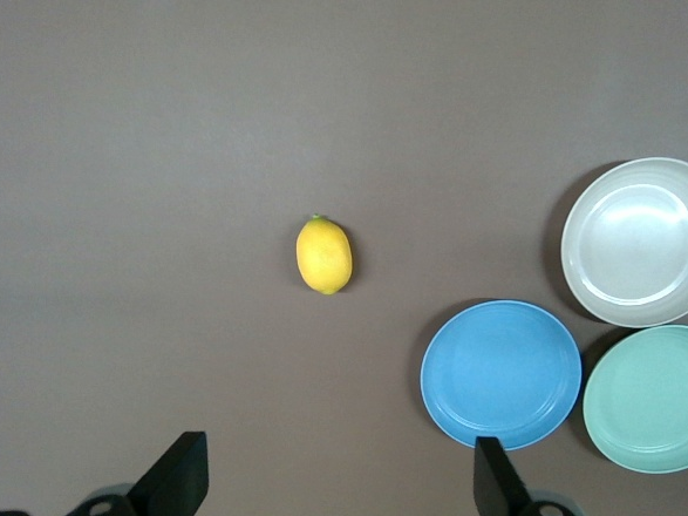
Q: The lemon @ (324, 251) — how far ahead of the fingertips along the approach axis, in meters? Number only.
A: 0.348
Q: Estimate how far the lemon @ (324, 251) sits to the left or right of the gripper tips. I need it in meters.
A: left 0.042
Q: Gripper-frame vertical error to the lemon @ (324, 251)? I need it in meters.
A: up 0.071
